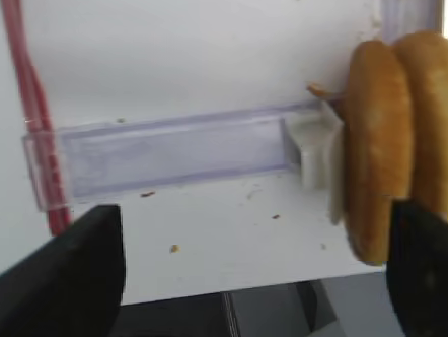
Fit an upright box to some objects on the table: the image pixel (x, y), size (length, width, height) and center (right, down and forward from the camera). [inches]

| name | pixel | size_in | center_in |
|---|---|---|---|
| white plastic block | [316, 136] | [1.4, 0.7, 2.3] | [1.5, -0.3, 8.5] |

